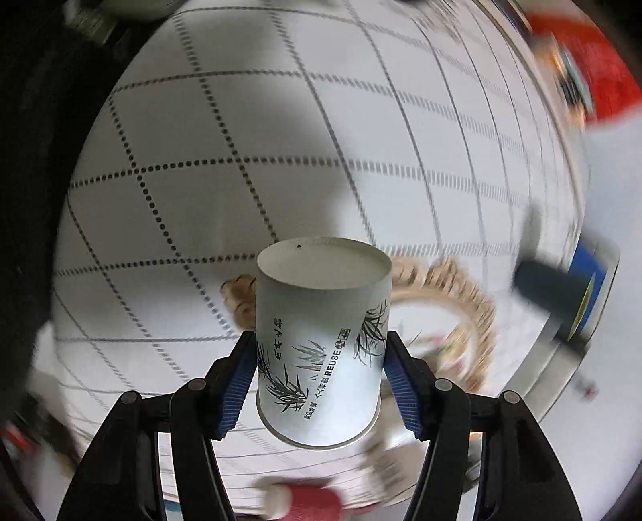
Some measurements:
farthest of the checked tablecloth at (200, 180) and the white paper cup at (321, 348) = the checked tablecloth
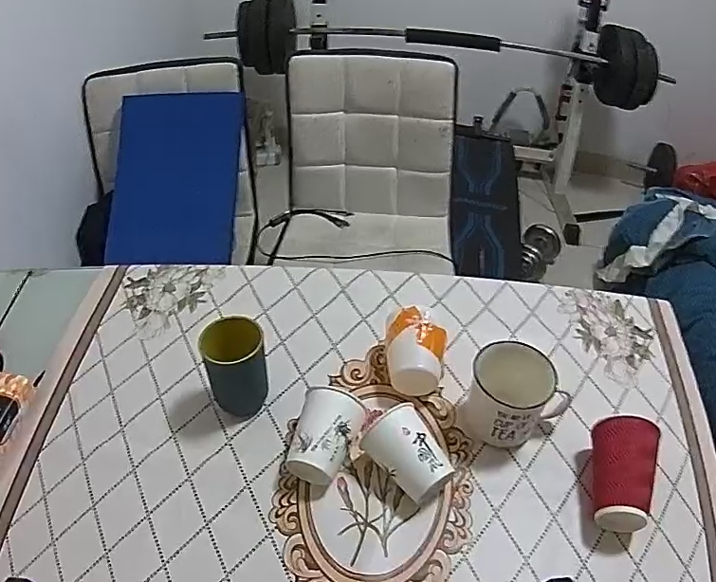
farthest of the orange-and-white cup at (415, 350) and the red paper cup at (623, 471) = the orange-and-white cup
